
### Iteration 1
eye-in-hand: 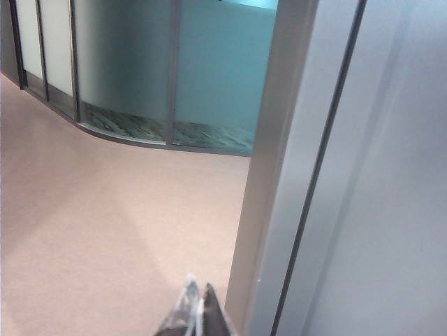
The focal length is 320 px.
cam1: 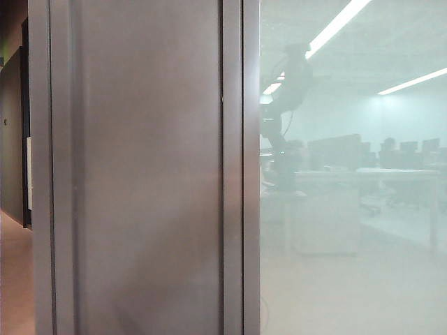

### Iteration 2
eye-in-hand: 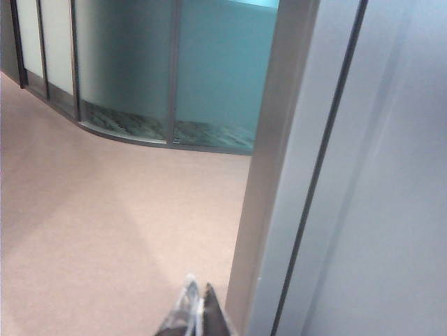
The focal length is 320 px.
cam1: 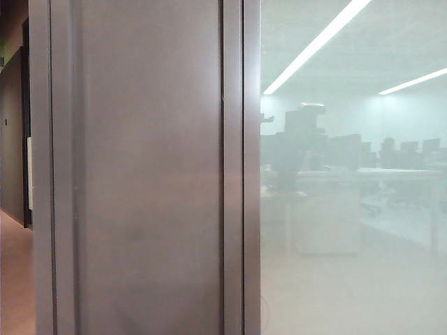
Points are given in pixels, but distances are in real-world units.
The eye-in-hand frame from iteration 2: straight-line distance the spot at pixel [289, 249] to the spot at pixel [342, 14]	16 cm
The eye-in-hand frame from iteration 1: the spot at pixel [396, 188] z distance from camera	24 cm
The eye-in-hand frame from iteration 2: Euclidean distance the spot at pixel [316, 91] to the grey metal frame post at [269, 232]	11 cm
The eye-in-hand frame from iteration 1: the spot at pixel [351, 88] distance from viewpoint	20 cm
